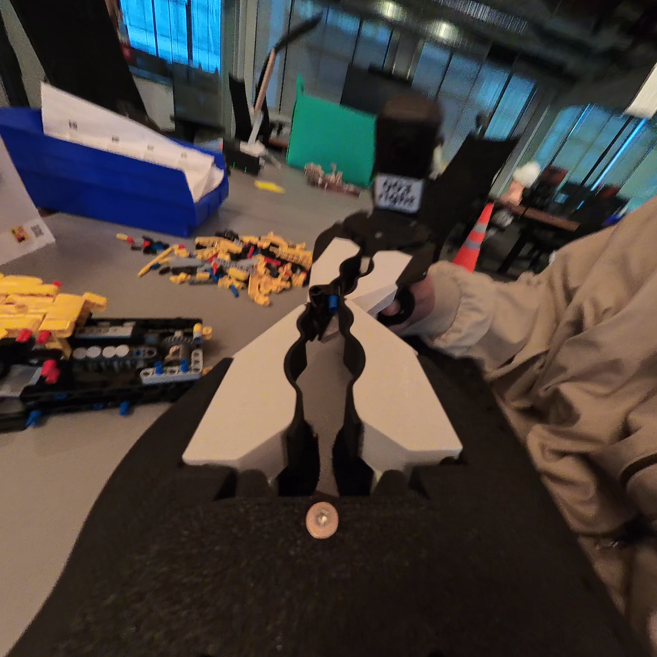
what is distance of the surface at x=164, y=157 to the camera

0.497 m

Which is nearer to us in this shot, the surface at x=563, y=340 or the surface at x=342, y=138?

the surface at x=563, y=340

closer to camera: the surface at x=258, y=207 or the surface at x=241, y=24?

the surface at x=258, y=207

Guess how far the surface at x=524, y=200 is from the lens.

3.041 m

Measure the surface at x=258, y=207 to the surface at x=563, y=340, straight line.

0.636 m

Depth reading at the surface at x=168, y=88?

4.107 m

